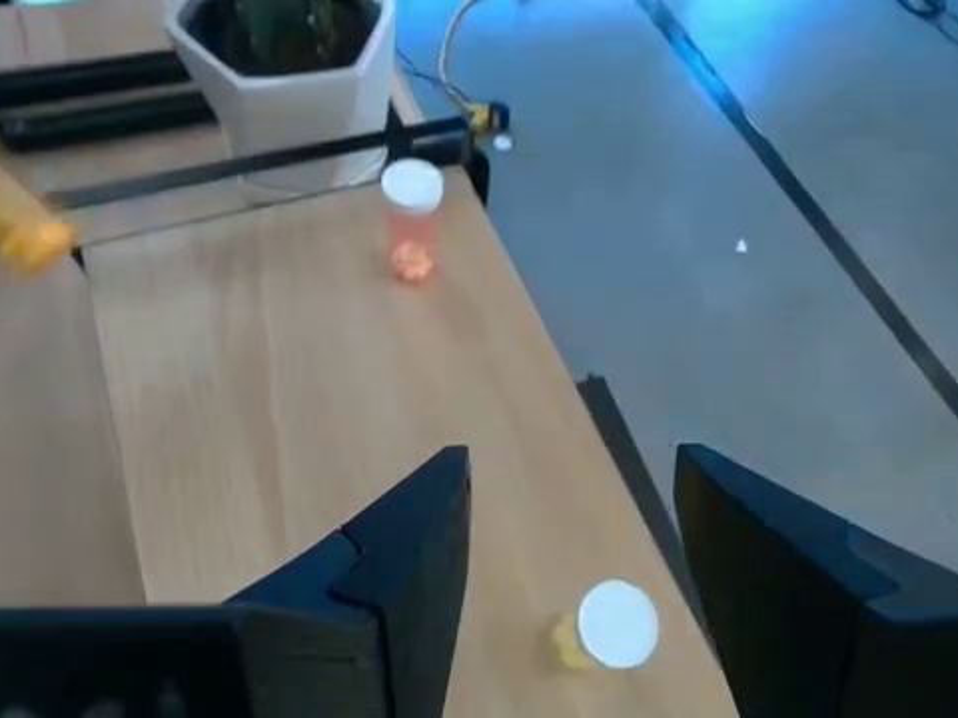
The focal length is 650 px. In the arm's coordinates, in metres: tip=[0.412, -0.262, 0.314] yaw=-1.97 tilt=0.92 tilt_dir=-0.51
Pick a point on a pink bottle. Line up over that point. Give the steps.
Pink bottle: pixel (410, 226)
Going straight down, the gripper lands at: (482, 635)
Offset right in the image ≈ -0.044 m
Offset up in the image ≈ 0.167 m
Image right, in the arm's axes = (cos(yaw), sin(yaw)) = (cos(-1.97), sin(-1.97)) = (-0.389, -0.921)
Image up, in the arm's axes = (-sin(yaw), cos(yaw)) = (0.921, -0.389)
Move = offset right * image right + offset up * image up = -0.044 * (-0.389, -0.921) + 0.167 * (0.921, -0.389) = (0.171, -0.024) m
New position = tip + move = (0.412, -0.262) + (0.171, -0.024) = (0.583, -0.286) m
Distance to move = sqrt(0.171^2 + (-0.024)^2) = 0.173 m
Lined up before moving (within 0.02 m)? 0.173 >= 0.02, so no
